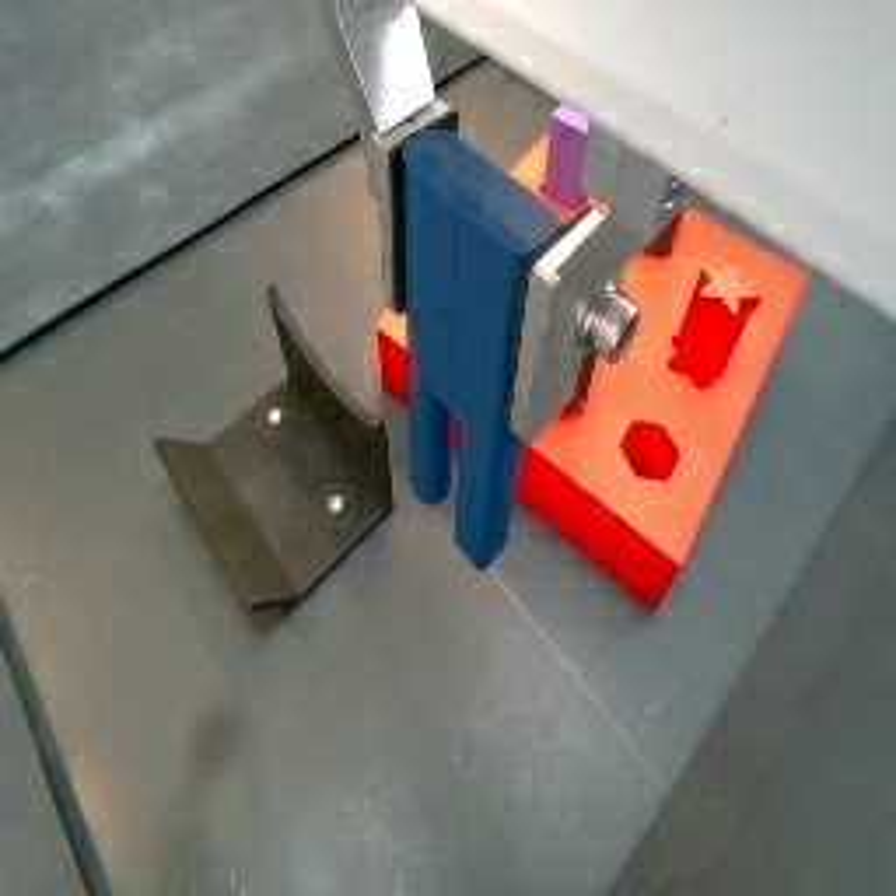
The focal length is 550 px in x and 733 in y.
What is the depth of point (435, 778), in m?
0.304
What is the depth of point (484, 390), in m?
0.136
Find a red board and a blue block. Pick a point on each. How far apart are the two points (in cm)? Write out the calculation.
Red board: at (631, 477), depth ~ 32.9 cm
Blue block: at (474, 236), depth ~ 11.7 cm
Offset in the image plane ~ 11.8 cm
Depth offset = 32.9 - 11.7 = 21.2 cm
Total distance = sqrt(offset in the image plane**2 + depth offset**2) = sqrt(11.8**2 + 21.2**2) = 24.3 cm
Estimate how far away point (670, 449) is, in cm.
34.3
